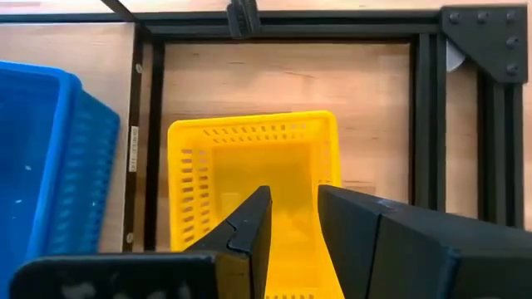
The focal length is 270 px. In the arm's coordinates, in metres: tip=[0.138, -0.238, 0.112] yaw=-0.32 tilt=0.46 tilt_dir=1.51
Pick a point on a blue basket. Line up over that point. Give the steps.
Blue basket: pixel (60, 125)
Going straight down, the gripper lands at: (303, 183)
Gap right in the image ≈ -0.136 m
Gap up in the image ≈ 0.035 m
Image right, in the arm's axes = (cos(yaw), sin(yaw)) = (cos(-0.32), sin(-0.32)) = (0.949, -0.315)
Image up, in the arm's axes = (-sin(yaw), cos(yaw)) = (0.315, 0.949)
Move = gap right × image right + gap up × image up = -0.136 × (0.949, -0.315) + 0.035 × (0.315, 0.949) = (-0.118, 0.076) m
Target = tip + move = (0.138, -0.238) + (-0.118, 0.076) = (0.020, -0.162) m
Length of the move = √((-0.118)² + 0.076²) = 0.140 m
Lined up before moving (within 0.02 m)? 0.140 ≥ 0.02, so no
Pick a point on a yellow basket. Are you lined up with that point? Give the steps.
Yellow basket: pixel (235, 154)
Going straight down, the gripper lands at: (303, 183)
Gap right in the image ≈ -0.059 m
Gap up in the image ≈ 0.026 m
Image right, in the arm's axes = (cos(yaw), sin(yaw)) = (cos(-0.32), sin(-0.32)) = (0.949, -0.315)
Image up, in the arm's axes = (-sin(yaw), cos(yaw)) = (0.315, 0.949)
Move = gap right × image right + gap up × image up = -0.059 × (0.949, -0.315) + 0.026 × (0.315, 0.949) = (-0.048, 0.043) m
Target = tip + move = (0.138, -0.238) + (-0.048, 0.043) = (0.090, -0.195) m
Length of the move = √((-0.048)² + 0.043²) = 0.064 m
Lined up (within 0.02 m)? 0.064 ≥ 0.02, so no
